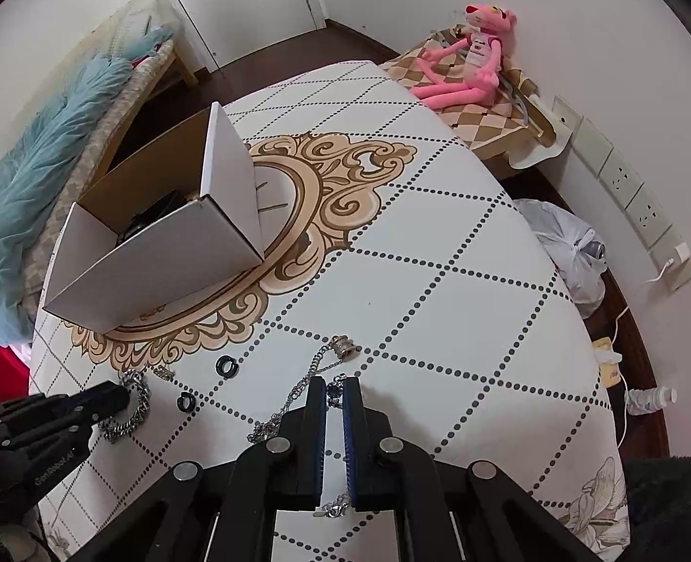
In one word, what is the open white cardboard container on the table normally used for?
Storage
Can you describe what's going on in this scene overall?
Black robot grippers reach over a table covered with a white cloth that has dotted diamond lines and an ornate brown design. On the table are an open cardboard box, some silver chains and a couple of small dark rings. Around it are a pink stuffed toy on a checkered seat, a white plastic bag, wall outlets and some light blue bedding.
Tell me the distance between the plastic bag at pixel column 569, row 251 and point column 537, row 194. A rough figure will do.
That's roughly 27 centimeters.
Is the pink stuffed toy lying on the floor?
No, it's sitting on a chair.
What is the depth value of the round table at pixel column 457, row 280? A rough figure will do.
That's 16 centimeters.
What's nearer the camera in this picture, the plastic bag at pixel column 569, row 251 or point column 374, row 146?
It's point column 374, row 146.
